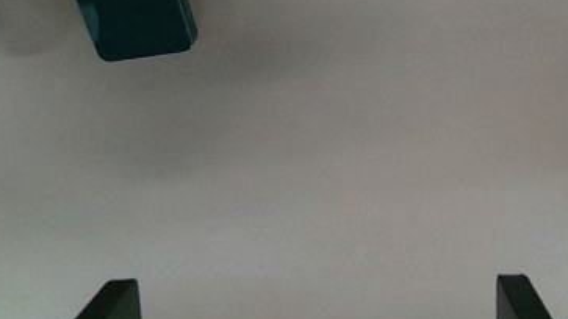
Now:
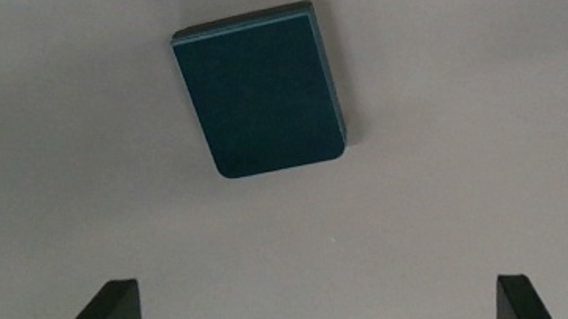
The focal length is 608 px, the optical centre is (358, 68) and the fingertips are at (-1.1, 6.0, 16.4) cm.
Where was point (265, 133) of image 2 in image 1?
[132, 29]
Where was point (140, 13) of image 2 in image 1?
out of view
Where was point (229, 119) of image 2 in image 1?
[104, 17]
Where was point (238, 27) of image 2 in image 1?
out of view
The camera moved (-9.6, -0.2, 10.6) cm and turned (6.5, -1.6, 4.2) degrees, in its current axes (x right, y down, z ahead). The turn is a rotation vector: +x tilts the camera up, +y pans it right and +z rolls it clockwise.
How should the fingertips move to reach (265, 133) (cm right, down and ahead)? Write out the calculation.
Match in image 1: (132, 29)
Lens distortion: small
Without the rotation = (132, 29) rotated by (-6.5, 1.6, -4.2) degrees = (151, 114)
Disparity in x = 151 − 265 = -114 px
Pixels from centre = 151 − 358 = -207 px
Depth = (focal length × move right − pixels from centre × move ahead) / disparity = (608 × (-9.6) − (-207) × 10.6) / (-114) = (-5836.8 − (-2194.2)) / (-114) = -3642.6 / (-114) = 32.0 cm
Right of the camera = (x − centre x) × depth / focal length = (265 − 358) × 32.0 / 608 = -4.9 cm
Down from the camera = (y − centre y) × depth / focal length = (133 − 68) × 32.0 / 608 = 3.4 cm
From the fingertips = (right, down, depth) − fingertips = (-4.9, 3.4, 32.0) − (-1.1, 6.0, 16.4) = (-3.8, -2.6, 15.6) cm
Between the fingers? no
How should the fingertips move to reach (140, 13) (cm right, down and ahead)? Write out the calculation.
Match in image 1: out of view, so can't triangulate
Depth by eye ≈ 30.9 cm
Right of the camera = (x − centre x) × depth / focal length = (140 − 358) × 30.9 / 608 = -11.1 cm
Down from the camera = (y − centre y) × depth / focal length = (13 − 68) × 30.9 / 608 = -2.8 cm
From the fingertips = (right, down, depth) − fingertips = (-11.1, -2.8, 30.9) − (-1.1, 6.0, 16.4) = (-10.0, -8.8, 14.5) cm
Between the fingers? no
